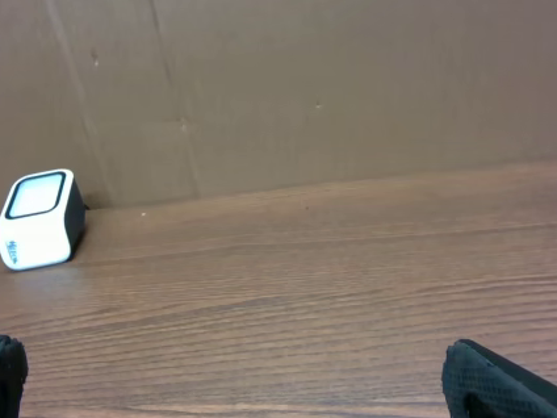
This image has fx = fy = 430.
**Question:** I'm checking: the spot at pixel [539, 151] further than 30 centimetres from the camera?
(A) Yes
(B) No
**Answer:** A

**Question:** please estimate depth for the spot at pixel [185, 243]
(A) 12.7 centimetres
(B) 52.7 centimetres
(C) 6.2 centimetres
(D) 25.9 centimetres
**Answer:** B

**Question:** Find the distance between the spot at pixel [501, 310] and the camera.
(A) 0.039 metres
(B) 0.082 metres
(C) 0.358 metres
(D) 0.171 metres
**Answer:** C

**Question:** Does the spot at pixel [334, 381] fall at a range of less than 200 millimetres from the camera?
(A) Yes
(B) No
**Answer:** B

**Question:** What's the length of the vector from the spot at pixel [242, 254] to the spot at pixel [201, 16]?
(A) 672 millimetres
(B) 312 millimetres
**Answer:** B

